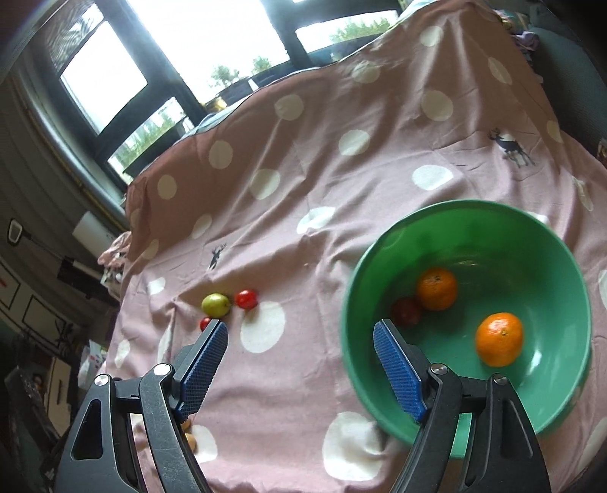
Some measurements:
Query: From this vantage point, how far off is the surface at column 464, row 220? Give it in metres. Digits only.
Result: 0.181
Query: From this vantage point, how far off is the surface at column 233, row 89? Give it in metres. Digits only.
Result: 0.941
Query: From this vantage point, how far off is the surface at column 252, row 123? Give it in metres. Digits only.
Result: 0.465
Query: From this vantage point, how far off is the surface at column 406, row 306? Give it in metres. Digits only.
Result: 0.197
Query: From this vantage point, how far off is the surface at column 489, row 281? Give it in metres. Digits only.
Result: 0.180
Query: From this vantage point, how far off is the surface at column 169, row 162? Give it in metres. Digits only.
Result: 0.514
